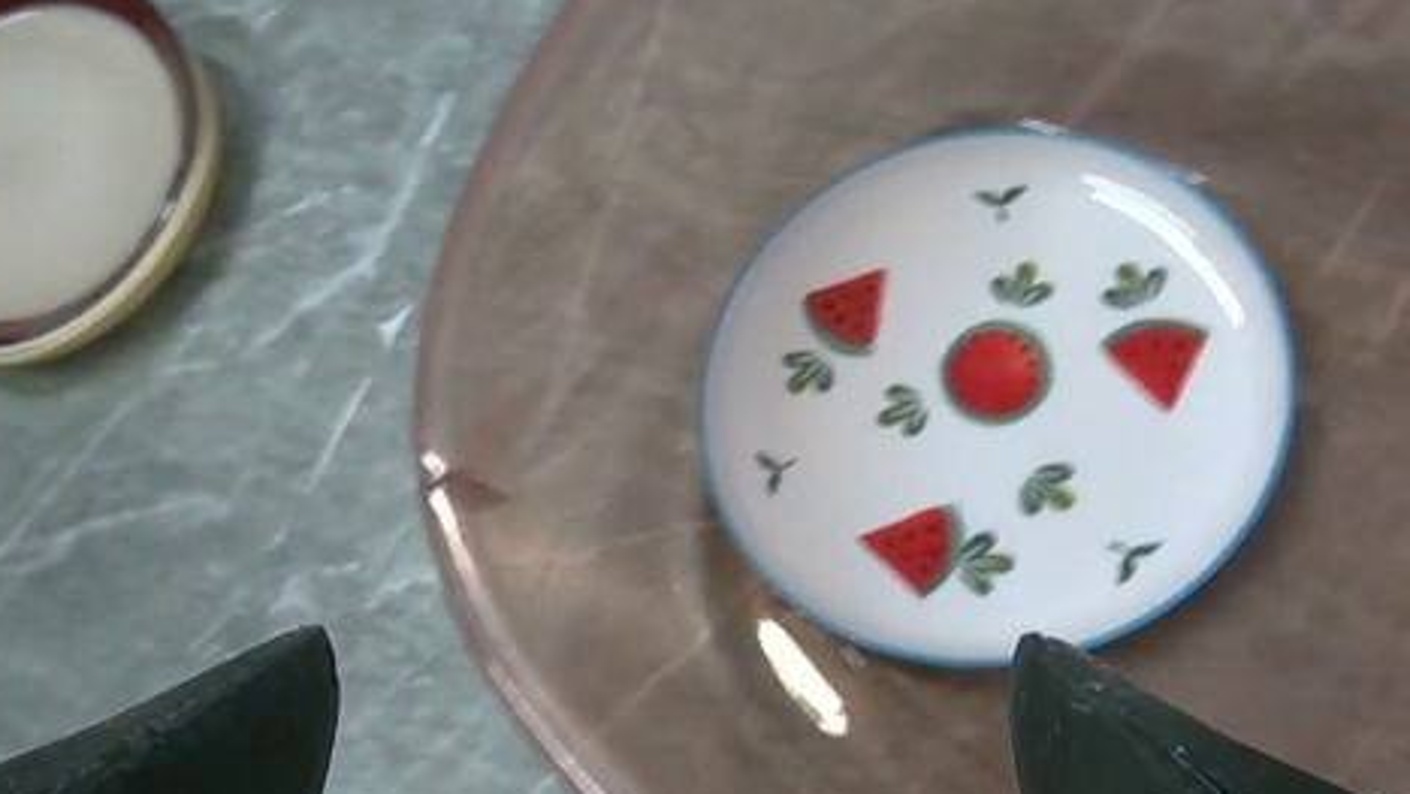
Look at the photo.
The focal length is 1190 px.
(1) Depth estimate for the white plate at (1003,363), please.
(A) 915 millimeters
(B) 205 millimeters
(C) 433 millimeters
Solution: (C) 433 millimeters
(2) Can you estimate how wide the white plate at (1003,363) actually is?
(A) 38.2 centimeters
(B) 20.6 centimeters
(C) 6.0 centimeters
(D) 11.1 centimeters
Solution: (B) 20.6 centimeters
